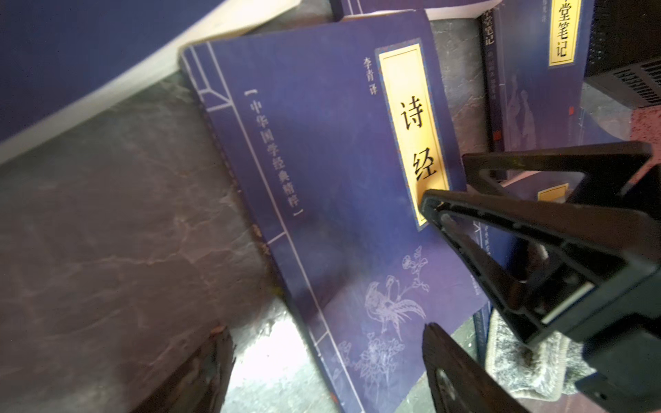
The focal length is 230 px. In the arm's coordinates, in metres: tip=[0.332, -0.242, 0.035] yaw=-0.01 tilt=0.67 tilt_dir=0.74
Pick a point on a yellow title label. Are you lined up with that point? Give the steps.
Yellow title label: at (402, 67)
Where the gripper would land, going straight down: (314, 322)
Offset right in the picture: about 0.053 m
Offset up in the picture: about 0.120 m
Picture right, in the arm's axes = (cos(yaw), sin(yaw)) = (cos(-0.01), sin(-0.01)) = (1.000, -0.010)
Picture up, in the arm's axes = (-sin(yaw), cos(yaw)) = (0.010, 1.000)
Move = offset right * picture right + offset up * picture up = 0.053 * (1.000, -0.010) + 0.120 * (0.010, 1.000) = (0.054, 0.119) m
New position = tip + move = (0.332, -0.242) + (0.054, 0.119) = (0.386, -0.123) m
Distance to move = sqrt(0.054^2 + 0.119^2) = 0.131 m
Lined up (within 0.02 m)? 0.131 >= 0.02, so no
